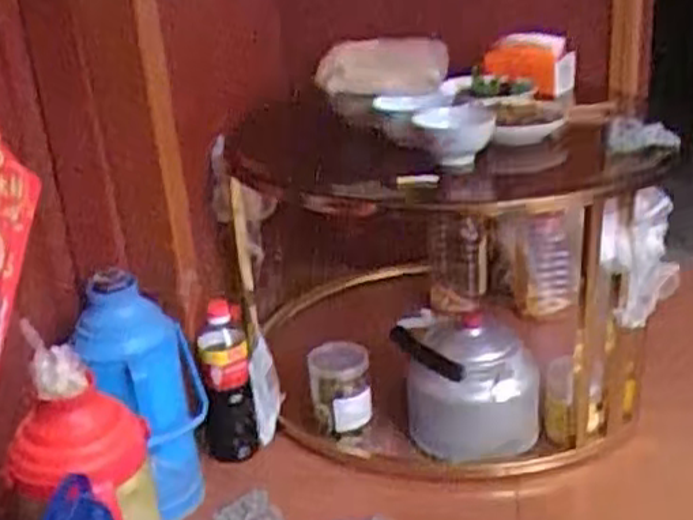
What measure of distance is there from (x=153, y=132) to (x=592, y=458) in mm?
787

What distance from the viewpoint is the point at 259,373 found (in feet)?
4.407

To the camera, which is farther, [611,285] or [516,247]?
[516,247]

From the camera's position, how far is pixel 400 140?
3.977ft

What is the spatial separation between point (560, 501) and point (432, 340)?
29.1 centimetres

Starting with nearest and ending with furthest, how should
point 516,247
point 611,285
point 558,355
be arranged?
1. point 611,285
2. point 558,355
3. point 516,247

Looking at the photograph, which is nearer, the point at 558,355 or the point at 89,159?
the point at 89,159

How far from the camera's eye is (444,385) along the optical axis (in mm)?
1311

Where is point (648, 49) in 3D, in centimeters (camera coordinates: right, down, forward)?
(52.3, -36.4, 151.0)

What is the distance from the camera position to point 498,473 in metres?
1.307

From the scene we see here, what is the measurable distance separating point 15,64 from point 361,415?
0.710 meters

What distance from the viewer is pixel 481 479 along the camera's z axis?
4.262ft

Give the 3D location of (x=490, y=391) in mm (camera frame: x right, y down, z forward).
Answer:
(210, 191, 1272)

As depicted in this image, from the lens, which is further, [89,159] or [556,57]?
[556,57]

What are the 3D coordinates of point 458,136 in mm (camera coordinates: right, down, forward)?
(148, -163, 1162)

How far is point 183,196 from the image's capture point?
3.953ft

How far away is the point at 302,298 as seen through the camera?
177.8 cm

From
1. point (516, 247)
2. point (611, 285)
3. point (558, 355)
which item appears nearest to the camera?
point (611, 285)

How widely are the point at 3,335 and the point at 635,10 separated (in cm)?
102.4

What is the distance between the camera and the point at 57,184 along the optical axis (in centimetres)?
124.7

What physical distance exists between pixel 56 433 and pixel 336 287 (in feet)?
2.761

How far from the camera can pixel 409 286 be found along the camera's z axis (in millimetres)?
1798

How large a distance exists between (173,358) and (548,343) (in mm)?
574
